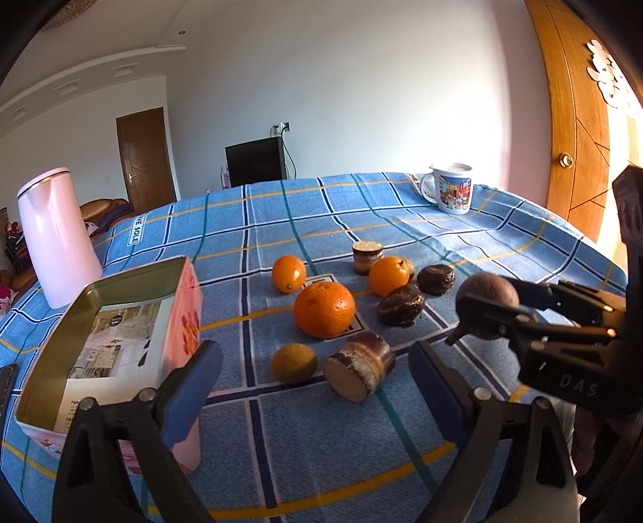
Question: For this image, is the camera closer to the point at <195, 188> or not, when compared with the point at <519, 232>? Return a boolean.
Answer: False

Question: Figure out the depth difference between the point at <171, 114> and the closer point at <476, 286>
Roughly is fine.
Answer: 278 centimetres.

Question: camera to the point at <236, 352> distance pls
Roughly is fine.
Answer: 17 centimetres.

